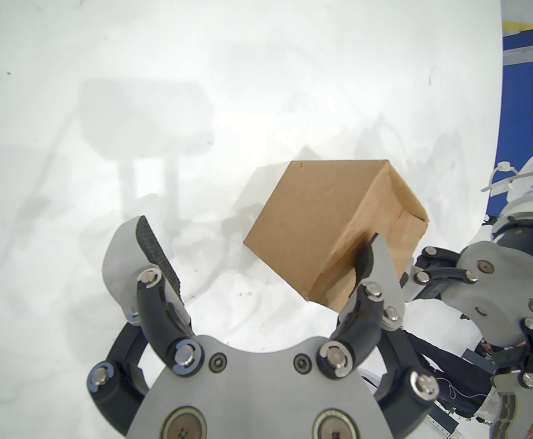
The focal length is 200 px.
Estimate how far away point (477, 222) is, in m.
0.413
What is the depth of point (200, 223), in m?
0.145
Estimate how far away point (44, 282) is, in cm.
11.0
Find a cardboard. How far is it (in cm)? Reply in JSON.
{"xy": [325, 209], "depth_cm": 12.1}
